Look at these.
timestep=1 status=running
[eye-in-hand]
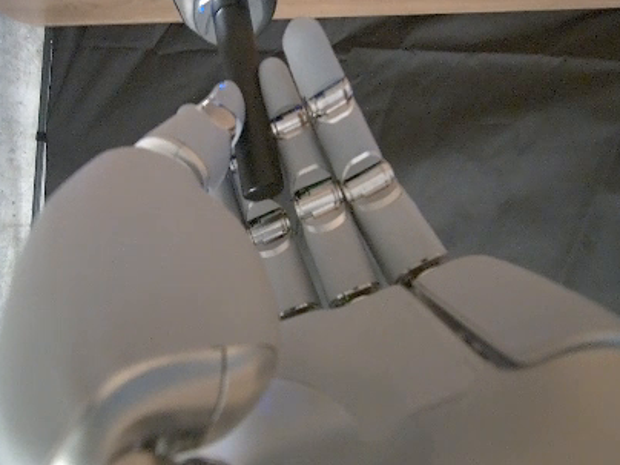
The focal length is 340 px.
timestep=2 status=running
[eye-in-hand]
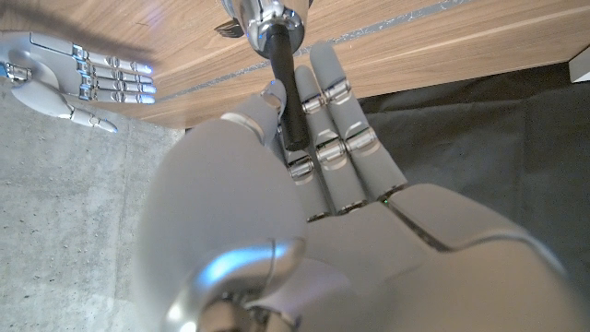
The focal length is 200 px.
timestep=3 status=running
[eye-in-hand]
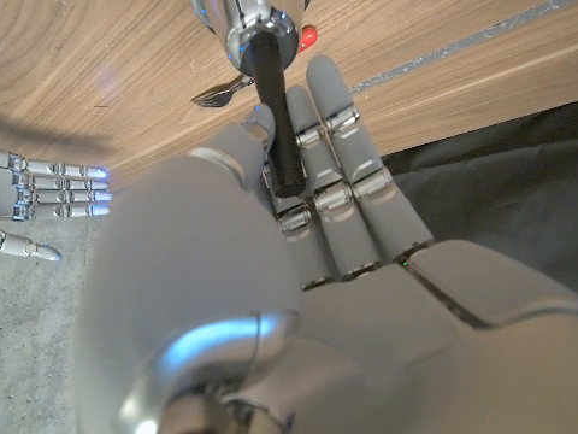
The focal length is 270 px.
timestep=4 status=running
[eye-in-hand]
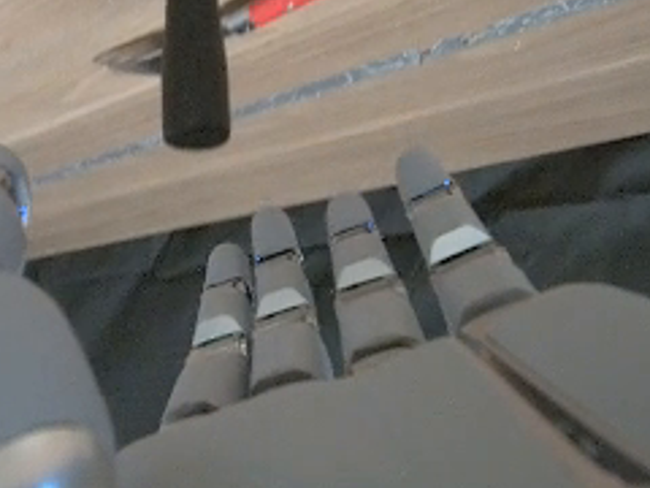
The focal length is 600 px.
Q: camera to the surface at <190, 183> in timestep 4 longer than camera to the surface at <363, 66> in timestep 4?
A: Yes
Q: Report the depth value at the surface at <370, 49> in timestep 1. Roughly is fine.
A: 59 centimetres
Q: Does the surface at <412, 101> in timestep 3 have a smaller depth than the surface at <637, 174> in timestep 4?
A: Yes
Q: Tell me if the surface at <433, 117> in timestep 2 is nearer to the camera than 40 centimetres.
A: No
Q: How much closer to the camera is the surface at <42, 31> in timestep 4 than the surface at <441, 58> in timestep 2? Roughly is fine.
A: 12 centimetres
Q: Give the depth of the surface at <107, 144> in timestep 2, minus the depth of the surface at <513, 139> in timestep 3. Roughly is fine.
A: 29 centimetres
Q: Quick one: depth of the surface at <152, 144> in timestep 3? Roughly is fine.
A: 48 centimetres
